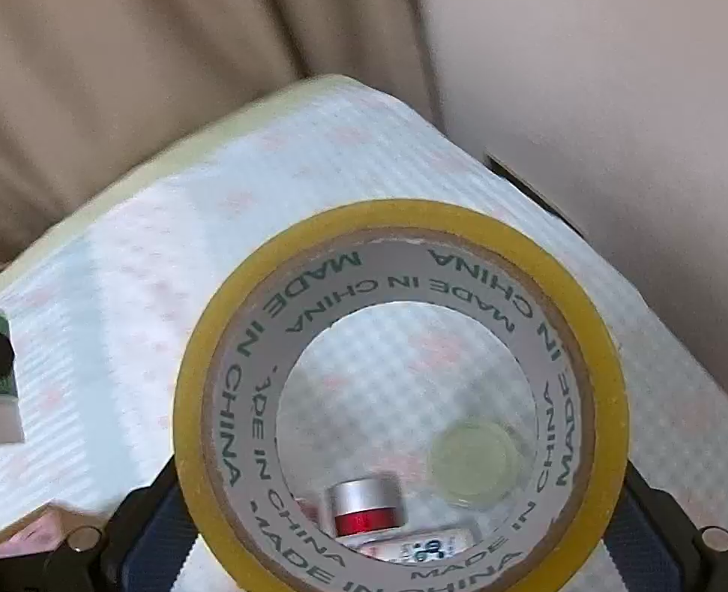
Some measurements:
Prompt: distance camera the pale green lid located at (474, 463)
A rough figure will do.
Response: Approximately 32 centimeters.

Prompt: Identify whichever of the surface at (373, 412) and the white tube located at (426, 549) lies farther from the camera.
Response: The surface at (373, 412).

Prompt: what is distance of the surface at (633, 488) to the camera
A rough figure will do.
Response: Approximately 8 centimeters.

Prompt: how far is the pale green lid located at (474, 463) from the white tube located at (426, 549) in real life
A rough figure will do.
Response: Approximately 7 centimeters.

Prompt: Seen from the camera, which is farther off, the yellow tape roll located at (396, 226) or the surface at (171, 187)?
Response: The surface at (171, 187).

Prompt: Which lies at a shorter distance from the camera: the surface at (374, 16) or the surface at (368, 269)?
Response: The surface at (368, 269).

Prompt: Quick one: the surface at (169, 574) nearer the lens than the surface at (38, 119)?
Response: Yes.

